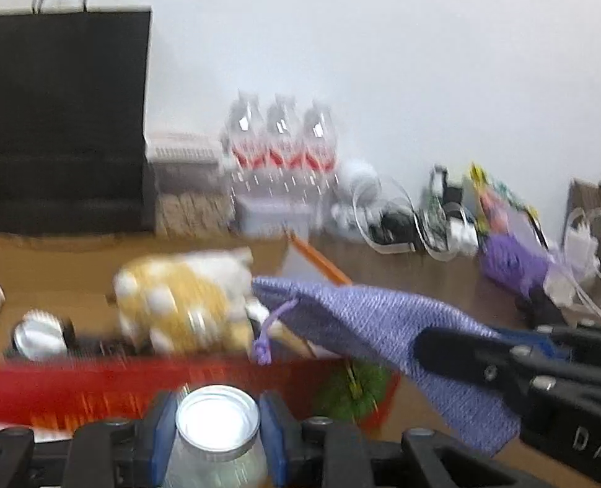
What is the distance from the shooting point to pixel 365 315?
0.603 ft

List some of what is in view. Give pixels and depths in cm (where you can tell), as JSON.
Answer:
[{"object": "red cardboard box", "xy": [74, 389], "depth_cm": 21.3}, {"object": "black paper bag", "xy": [61, 122], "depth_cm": 52.5}, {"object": "small glass jar", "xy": [219, 466]}]

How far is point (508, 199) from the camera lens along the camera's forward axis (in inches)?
37.45

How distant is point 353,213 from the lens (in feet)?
2.626

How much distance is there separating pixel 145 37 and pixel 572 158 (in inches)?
42.05

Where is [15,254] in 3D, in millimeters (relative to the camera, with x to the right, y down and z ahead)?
(-269, 5, 382)

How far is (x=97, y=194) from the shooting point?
0.565m

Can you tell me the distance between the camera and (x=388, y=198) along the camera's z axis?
0.846m

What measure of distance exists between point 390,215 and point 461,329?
0.662 metres

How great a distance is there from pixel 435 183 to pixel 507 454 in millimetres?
653

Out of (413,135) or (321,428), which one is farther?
(413,135)

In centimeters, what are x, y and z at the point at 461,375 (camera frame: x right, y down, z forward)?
(6.4, 4.9, 16.7)

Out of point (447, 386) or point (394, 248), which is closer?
point (447, 386)

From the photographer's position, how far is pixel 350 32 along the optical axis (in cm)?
75.1

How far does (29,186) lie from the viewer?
52.8 cm

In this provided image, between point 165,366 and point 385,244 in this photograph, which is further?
point 385,244

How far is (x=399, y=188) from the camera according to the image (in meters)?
0.859

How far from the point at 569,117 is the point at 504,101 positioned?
0.871 feet
